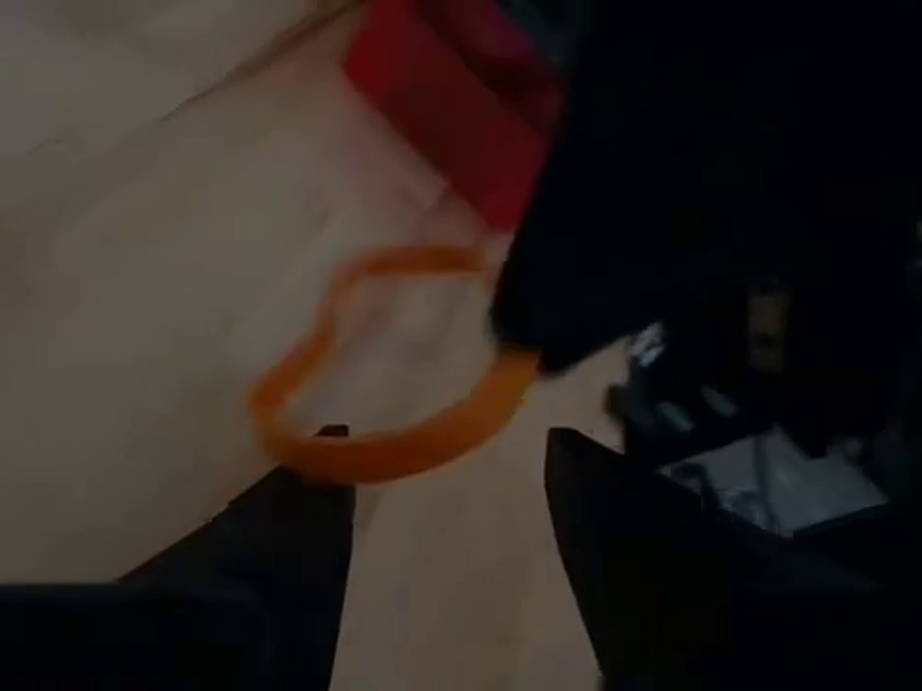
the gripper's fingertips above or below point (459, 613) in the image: above
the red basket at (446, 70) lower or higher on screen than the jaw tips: higher
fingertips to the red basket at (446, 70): 33.5 cm
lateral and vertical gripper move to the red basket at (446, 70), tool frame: 1.8 cm right and 8.8 cm up
